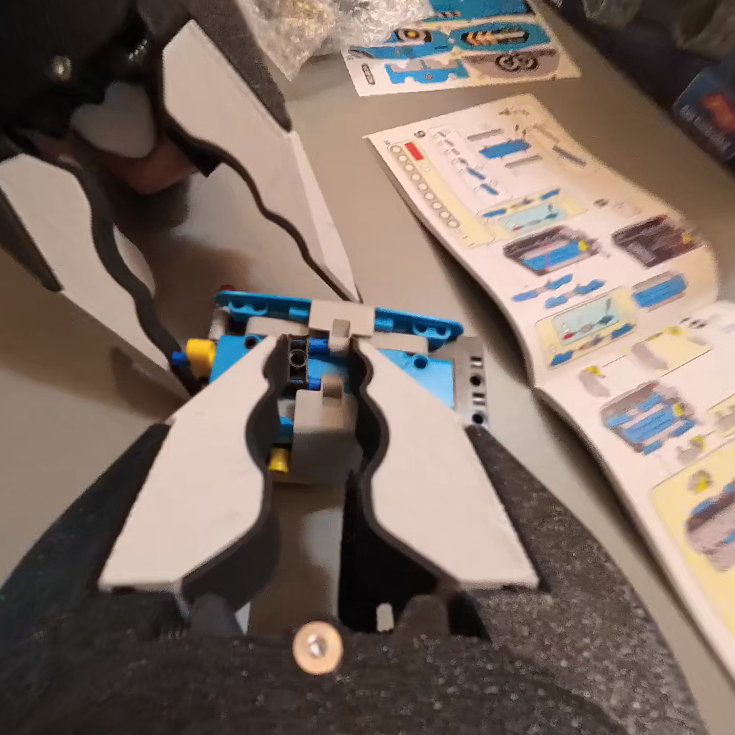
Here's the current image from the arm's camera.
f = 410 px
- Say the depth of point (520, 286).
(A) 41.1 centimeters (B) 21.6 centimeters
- B
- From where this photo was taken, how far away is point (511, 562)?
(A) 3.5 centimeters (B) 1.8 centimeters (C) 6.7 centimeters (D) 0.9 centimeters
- C
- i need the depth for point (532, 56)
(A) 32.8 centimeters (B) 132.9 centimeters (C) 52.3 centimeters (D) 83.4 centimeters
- A
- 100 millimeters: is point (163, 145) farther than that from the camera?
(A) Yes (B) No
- A
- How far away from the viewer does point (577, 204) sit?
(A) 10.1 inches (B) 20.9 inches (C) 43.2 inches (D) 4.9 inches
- A
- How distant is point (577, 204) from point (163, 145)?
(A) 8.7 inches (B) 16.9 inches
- A
